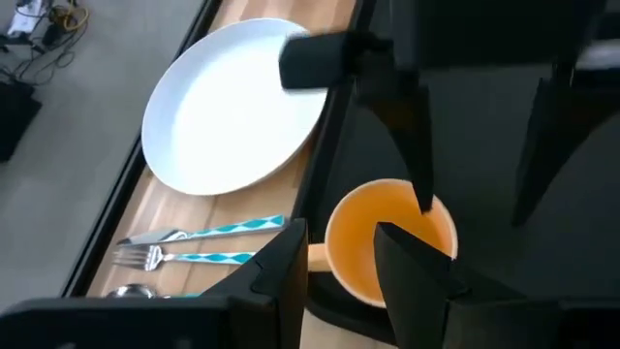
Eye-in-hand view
[request] lateral delta fingertips to the fork
[reply] Left by 22 centimeters
[request] lateral delta fingertips to the cup
[reply] Right by 4 centimeters
[request] lateral delta fingertips to the tray at column 547, row 257
[reply] Right by 18 centimeters
[request] In the wrist-mounted camera's picture, how far above or below the tool's aim does the tray at column 547, row 257 appear?
[reply] Down by 9 centimeters
[request] in my own camera frame should I move up or down so I'm pointing straight at the fork
[reply] Down
